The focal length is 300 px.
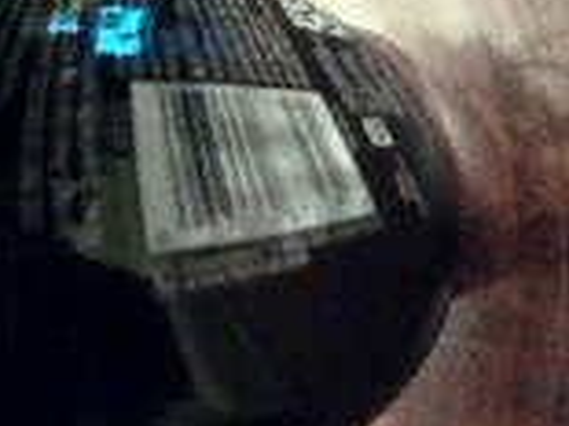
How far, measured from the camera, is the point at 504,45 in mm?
62

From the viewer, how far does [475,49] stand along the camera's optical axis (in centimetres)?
7.0

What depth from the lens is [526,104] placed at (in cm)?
6.3

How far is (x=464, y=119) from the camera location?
0.079 meters

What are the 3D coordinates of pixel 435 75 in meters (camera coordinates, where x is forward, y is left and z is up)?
(0.082, -0.049, 0.043)

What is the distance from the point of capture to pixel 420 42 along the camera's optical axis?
0.271 feet

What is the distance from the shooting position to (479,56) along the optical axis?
70mm

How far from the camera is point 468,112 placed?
77 mm

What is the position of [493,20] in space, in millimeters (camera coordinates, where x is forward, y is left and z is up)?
(62, -64, 55)

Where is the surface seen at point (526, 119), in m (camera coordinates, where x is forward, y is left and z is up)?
(0.064, -0.069, 0.024)

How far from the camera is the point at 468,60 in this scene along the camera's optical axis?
7.2cm

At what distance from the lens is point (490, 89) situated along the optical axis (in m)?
0.070
